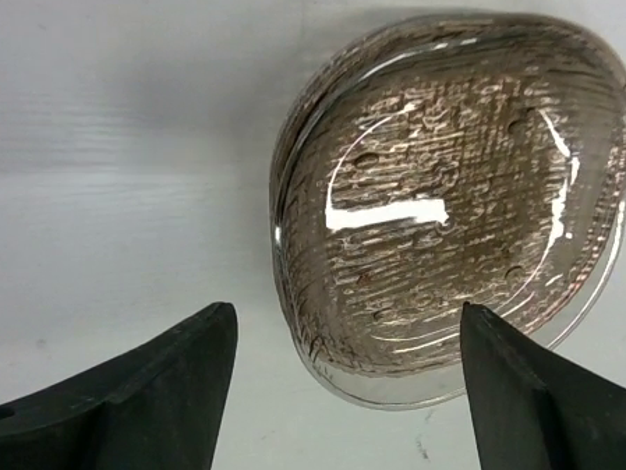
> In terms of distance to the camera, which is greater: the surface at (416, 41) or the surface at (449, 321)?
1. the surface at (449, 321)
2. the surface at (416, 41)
1
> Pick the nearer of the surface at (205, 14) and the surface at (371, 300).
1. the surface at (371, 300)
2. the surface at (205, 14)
2
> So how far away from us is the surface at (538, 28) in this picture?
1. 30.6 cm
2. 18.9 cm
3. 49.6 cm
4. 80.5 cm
2
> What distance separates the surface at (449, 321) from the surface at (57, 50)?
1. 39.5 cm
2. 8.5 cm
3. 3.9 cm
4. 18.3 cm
4
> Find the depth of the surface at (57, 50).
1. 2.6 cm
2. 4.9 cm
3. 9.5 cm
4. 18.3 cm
4
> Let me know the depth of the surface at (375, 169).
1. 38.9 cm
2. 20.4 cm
2
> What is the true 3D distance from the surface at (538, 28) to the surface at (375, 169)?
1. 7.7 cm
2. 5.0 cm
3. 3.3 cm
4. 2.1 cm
1
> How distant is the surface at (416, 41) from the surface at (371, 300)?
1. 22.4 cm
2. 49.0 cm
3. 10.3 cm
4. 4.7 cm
3
